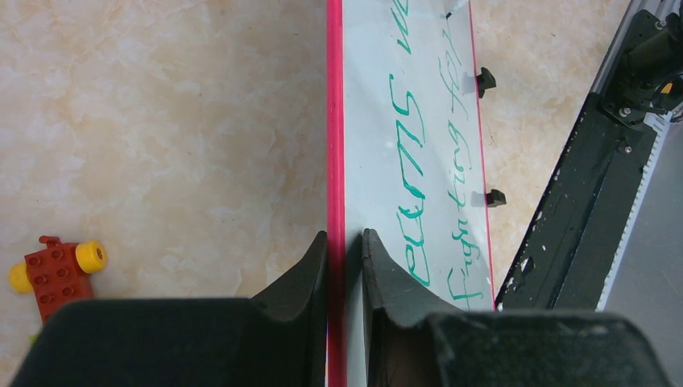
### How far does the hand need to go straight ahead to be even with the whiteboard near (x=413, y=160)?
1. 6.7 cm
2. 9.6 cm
1. 6.7 cm

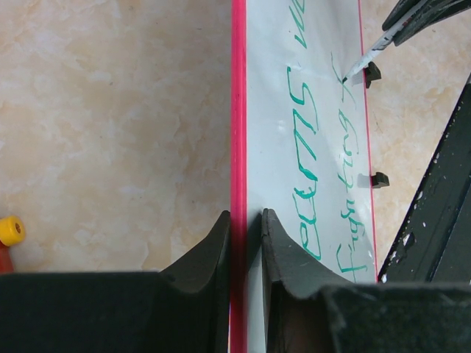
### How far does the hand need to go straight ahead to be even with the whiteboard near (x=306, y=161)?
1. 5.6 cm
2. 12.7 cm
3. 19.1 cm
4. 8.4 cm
1. 5.6 cm

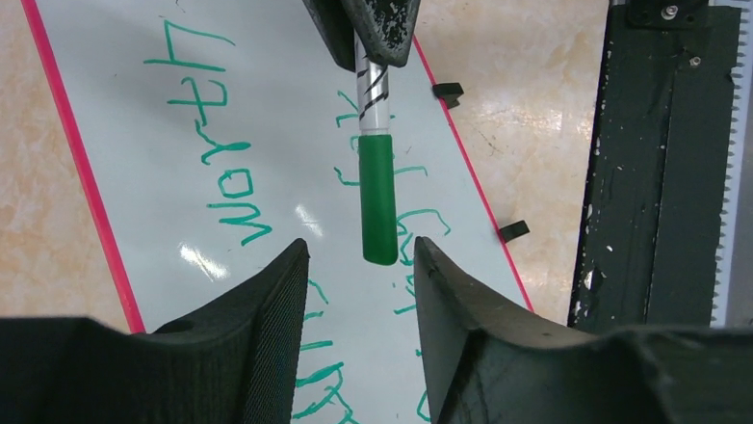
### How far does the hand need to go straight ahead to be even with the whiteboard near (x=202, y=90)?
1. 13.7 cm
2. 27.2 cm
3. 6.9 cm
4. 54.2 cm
1. 13.7 cm

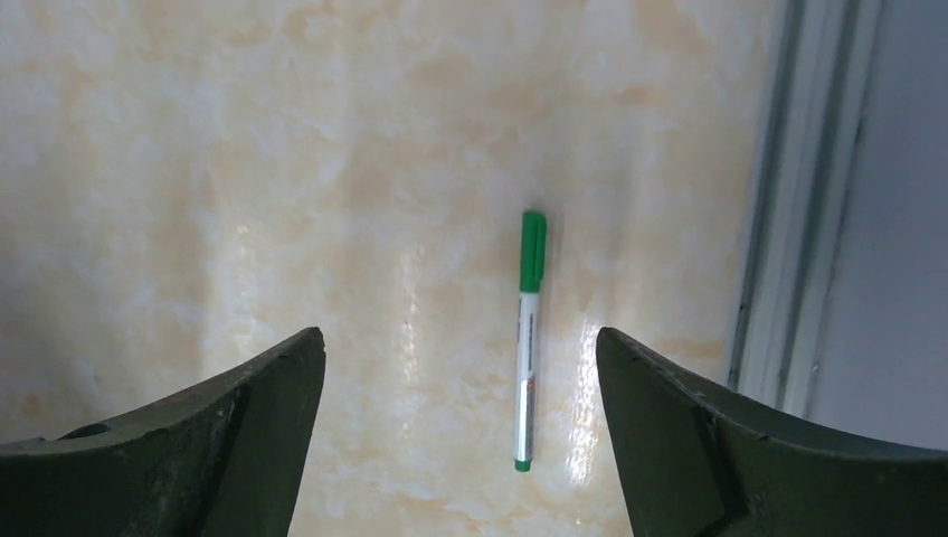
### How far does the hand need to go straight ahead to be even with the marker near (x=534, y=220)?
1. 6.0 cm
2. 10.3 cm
2. 10.3 cm

